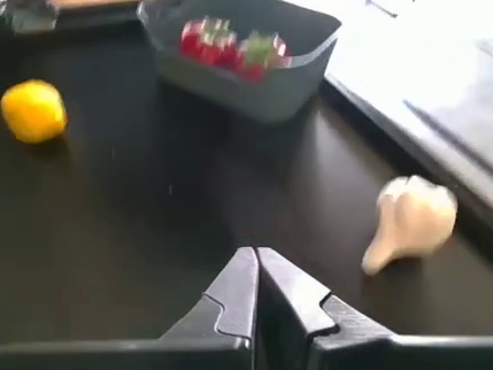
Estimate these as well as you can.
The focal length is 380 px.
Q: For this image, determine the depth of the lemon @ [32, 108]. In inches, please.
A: 13.5
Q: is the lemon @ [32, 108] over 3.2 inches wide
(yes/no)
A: No.
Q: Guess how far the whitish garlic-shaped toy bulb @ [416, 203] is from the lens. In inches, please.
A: 10.6
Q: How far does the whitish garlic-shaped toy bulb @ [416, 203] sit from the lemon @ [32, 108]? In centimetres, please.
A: 33.5
